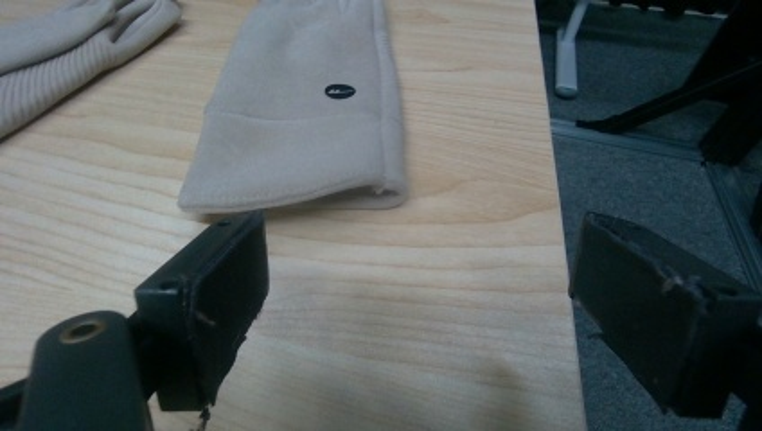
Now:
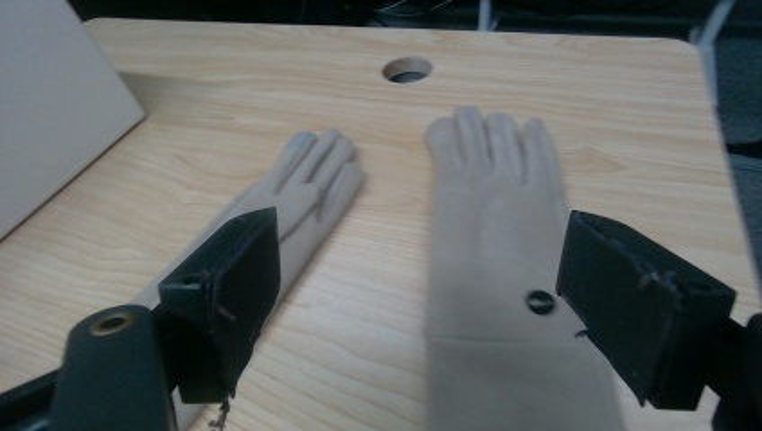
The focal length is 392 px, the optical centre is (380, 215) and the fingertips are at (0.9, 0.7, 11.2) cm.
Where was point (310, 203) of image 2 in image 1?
[100, 16]
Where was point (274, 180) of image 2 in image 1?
[68, 4]
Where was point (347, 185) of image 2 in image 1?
[158, 18]
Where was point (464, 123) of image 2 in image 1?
out of view
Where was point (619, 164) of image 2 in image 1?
[446, 19]
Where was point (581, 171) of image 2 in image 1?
[409, 23]
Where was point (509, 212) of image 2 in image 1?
[324, 33]
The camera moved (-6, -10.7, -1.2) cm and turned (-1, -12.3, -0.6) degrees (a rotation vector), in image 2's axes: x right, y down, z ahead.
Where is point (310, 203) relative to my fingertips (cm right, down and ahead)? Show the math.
Match in image 1: (100, 16)
Lens distortion: small
With the camera's turn undone = (100, 16) rotated by (1, 12.3, 0.6) degrees = (212, 29)
Parallax in y = 29 − 203 = -174 px
Pixels from centre = 29 − 215 = -186 px
Depth = (focal length × move down − pixels from centre × move ahead) ÷ parallax = (392 × (-10.7) − (-186) × (-1.2)) ÷ (-174) = (-4194.4 − 223.2) ÷ (-174) = -4417.6 ÷ (-174) = 25.4 cm
Right of the camera = (x − centre x) × depth ÷ focal length = (310 − 380) × 25.4 ÷ 392 = -4.5 cm
Down from the camera = (y − centre y) × depth ÷ focal length = (203 − 215) × 25.4 ÷ 392 = -0.8 cm
From the fingertips = (right, down, depth) − fingertips = (-4.5, -0.8, 25.4) − (0.9, 0.7, 11.2) = (-5.4, -1.5, 14.2) cm
Between the fingers? no
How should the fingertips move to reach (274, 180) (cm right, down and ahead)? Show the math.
Match in image 1: (68, 4)
Lens distortion: small
With the camera's turn undone = (68, 4) rotated by (1, 12.3, 0.6) degrees = (187, 20)
Parallax in y = 20 − 180 = -160 px
Pixels from centre = 20 − 215 = -195 px
Depth = (focal length × move down − pixels from centre × move ahead) ÷ parallax = (392 × (-10.7) − (-195) × (-1.2)) ÷ (-160) = (-4194.4 − 234) ÷ (-160) = -4428.4 ÷ (-160) = 27.7 cm
Right of the camera = (x − centre x) × depth ÷ focal length = (274 − 380) × 27.7 ÷ 392 = -7.5 cm
Down from the camera = (y − centre y) × depth ÷ focal length = (180 − 215) × 27.7 ÷ 392 = -2.5 cm
From the fingertips = (right, down, depth) − fingertips = (-7.5, -2.5, 27.7) − (0.9, 0.7, 11.2) = (-8.4, -3.2, 16.5) cm
Between the fingers? no
